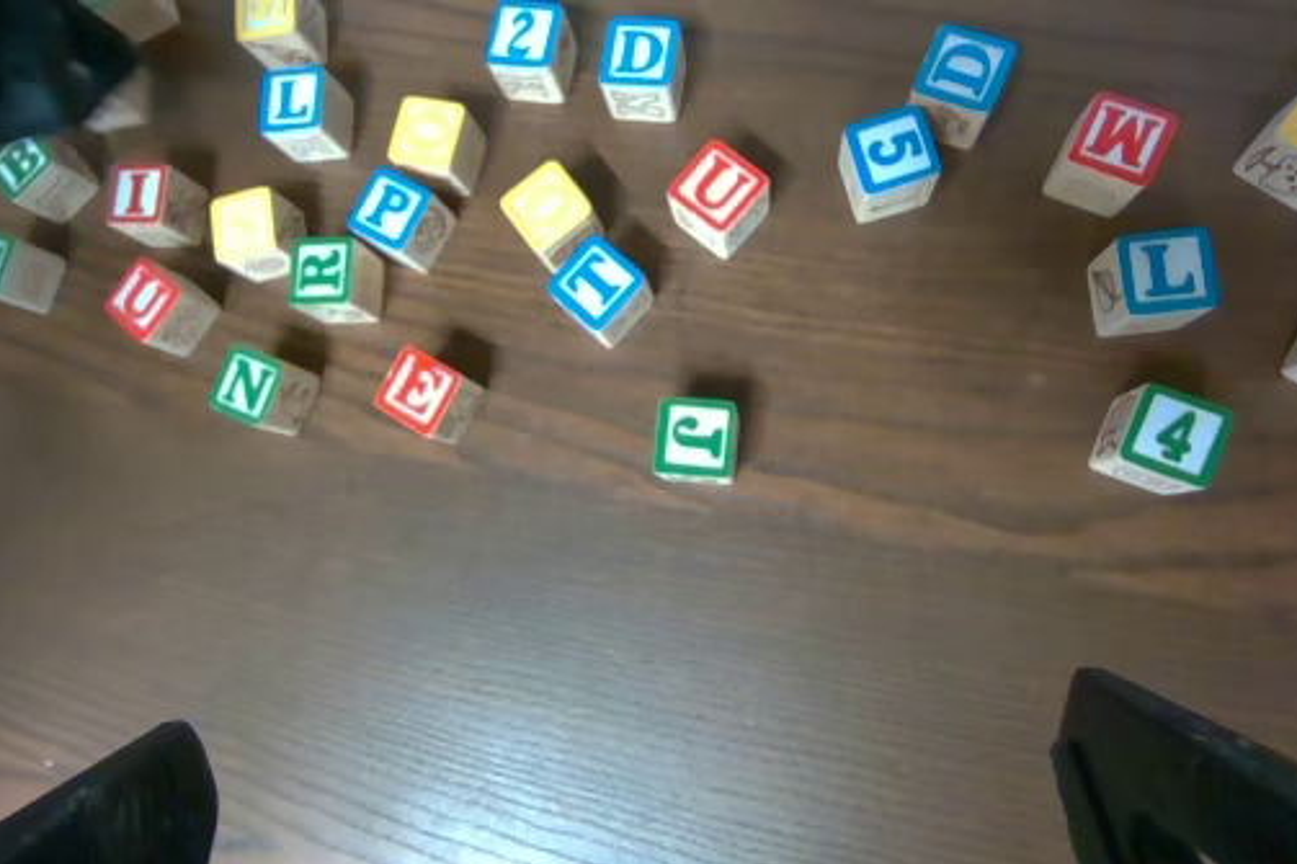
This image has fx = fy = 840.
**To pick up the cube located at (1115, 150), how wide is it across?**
Around 0.033 m across.

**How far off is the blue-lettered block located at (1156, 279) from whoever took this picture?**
The blue-lettered block located at (1156, 279) sits about 0.296 m away.

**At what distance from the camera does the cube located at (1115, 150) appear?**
Estimated at 0.303 m.

